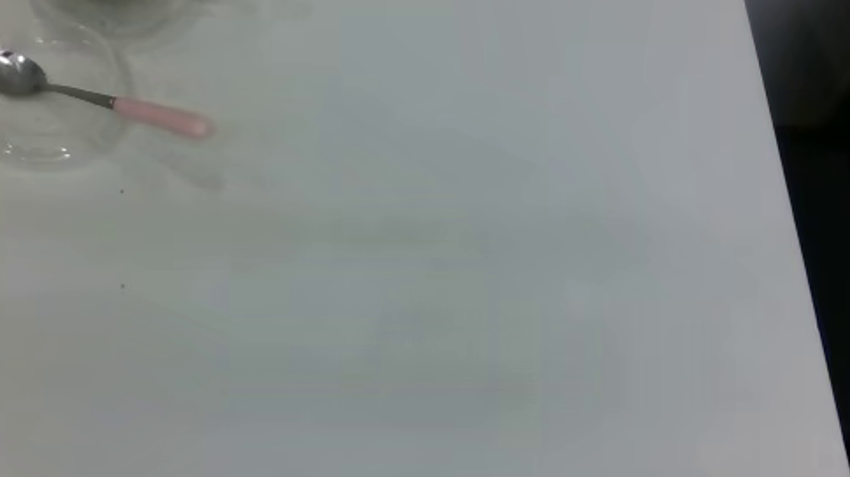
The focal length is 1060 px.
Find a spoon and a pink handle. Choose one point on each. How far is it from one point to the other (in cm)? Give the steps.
Spoon: pixel (13, 74), depth ~ 56.1 cm
Pink handle: pixel (188, 123), depth ~ 55.3 cm
Difference across the image ~ 9.6 cm
Depth difference = 56.1 - 55.3 = 0.8 cm
Distance = sqrt(difference across the image**2 + depth difference**2) = sqrt(9.6**2 + 0.8**2) = 9.6 cm
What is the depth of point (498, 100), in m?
0.573
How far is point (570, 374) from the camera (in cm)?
50.0
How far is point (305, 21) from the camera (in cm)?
59.3
